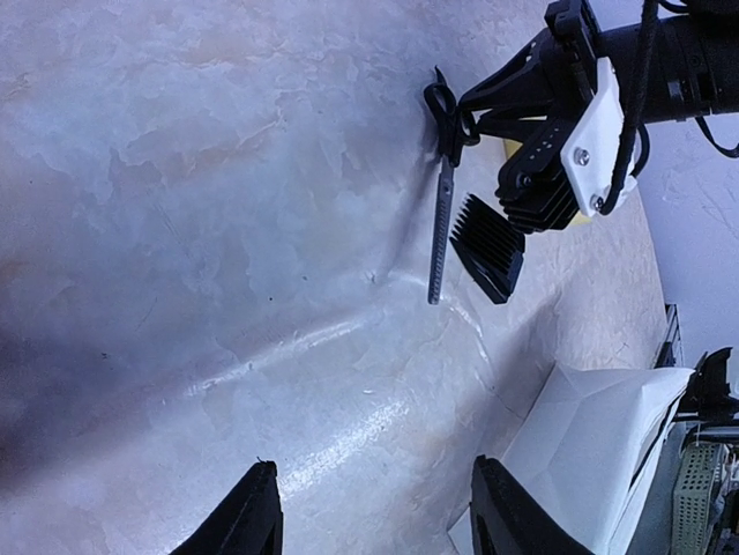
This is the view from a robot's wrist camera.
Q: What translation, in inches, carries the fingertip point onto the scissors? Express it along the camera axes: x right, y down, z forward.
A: 2.1, -5.9, 6.0
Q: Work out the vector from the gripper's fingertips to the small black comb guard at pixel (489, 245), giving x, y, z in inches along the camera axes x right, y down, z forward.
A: 2.8, -2.8, 6.0
